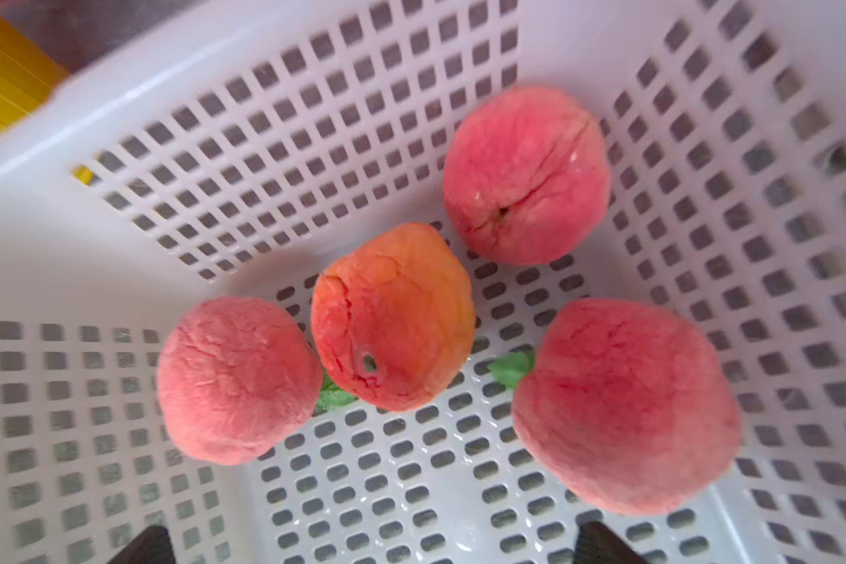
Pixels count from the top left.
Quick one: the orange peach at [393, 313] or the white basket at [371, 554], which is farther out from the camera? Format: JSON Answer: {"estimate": "white basket"}
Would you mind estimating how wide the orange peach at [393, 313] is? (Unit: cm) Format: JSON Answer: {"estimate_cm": 6.2}
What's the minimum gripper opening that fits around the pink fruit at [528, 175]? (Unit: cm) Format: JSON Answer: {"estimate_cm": 5.7}
